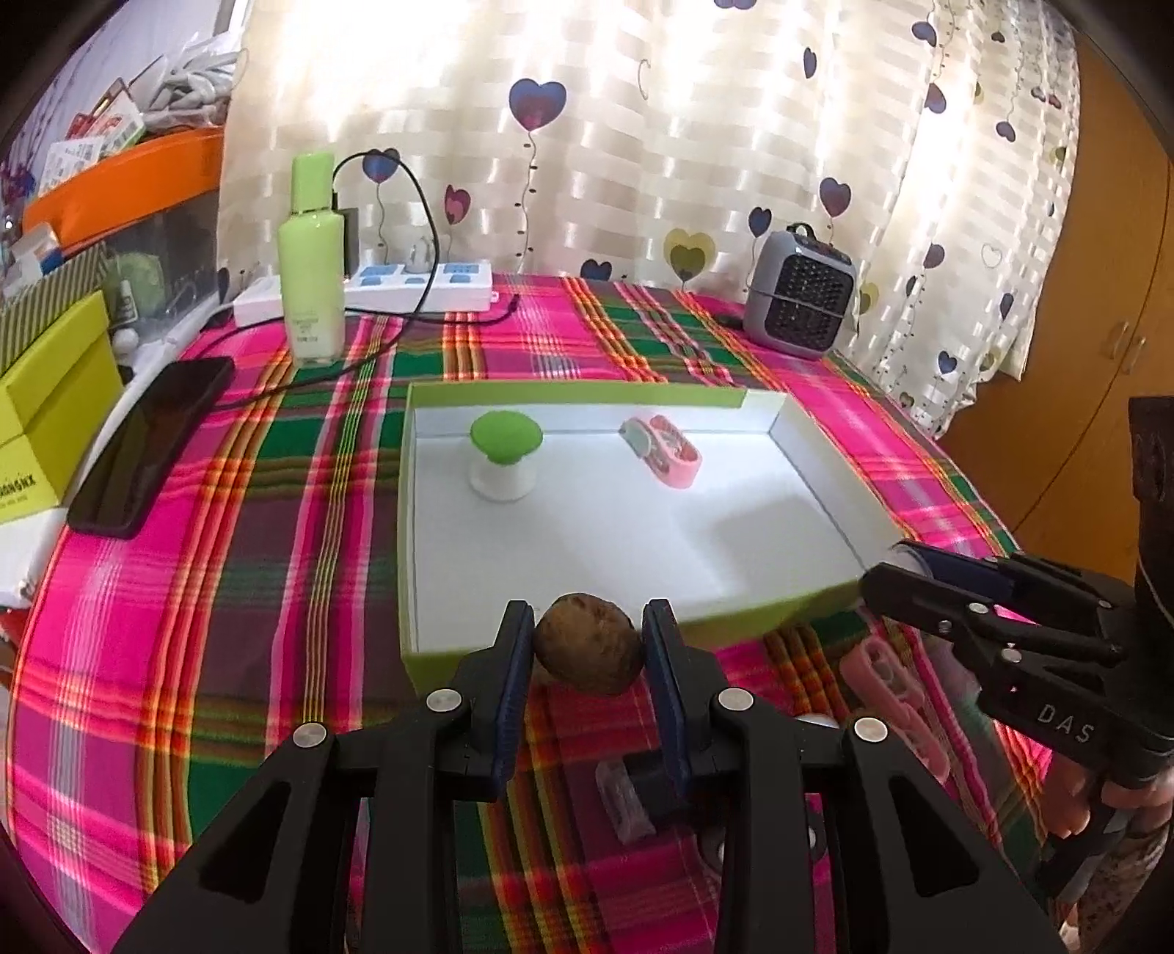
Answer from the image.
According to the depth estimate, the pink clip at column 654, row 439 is 9.7 in from the camera.
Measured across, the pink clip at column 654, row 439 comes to 1.0 in.
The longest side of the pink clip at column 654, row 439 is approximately 2.0 in.
